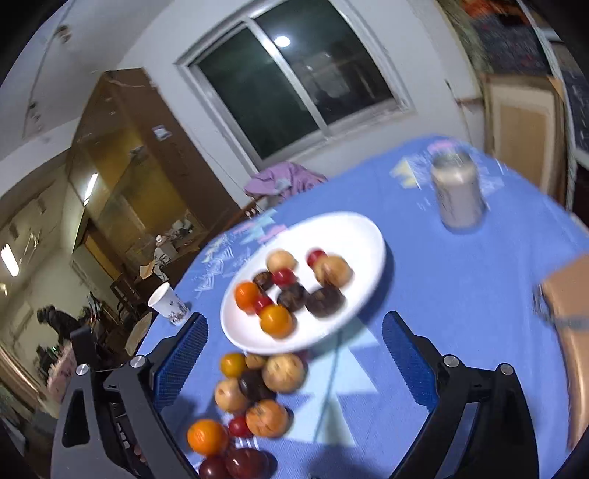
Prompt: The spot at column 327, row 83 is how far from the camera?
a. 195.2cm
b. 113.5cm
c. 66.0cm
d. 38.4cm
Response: b

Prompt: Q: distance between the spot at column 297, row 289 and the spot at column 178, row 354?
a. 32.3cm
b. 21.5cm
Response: b

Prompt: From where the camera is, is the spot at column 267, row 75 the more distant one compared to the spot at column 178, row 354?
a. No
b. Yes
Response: b

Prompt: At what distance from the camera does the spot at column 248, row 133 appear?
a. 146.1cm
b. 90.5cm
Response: a

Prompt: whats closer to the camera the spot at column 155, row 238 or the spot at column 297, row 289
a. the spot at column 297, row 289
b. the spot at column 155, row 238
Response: a

